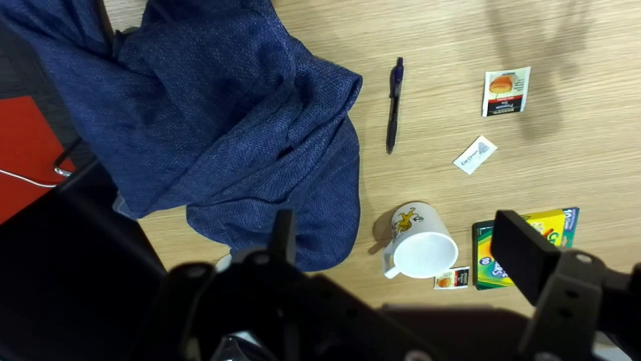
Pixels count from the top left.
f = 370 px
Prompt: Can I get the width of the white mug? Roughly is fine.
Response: 4 inches

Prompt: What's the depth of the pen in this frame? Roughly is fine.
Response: 19 inches

